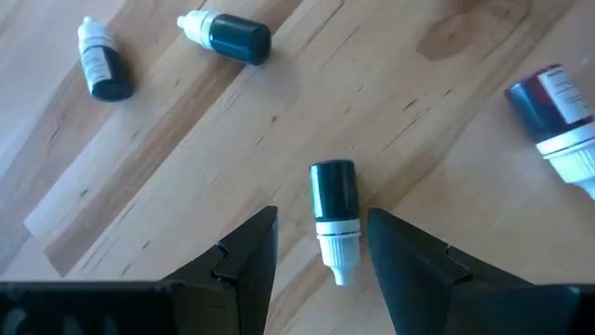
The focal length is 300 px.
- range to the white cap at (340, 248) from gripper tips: 0.015 meters
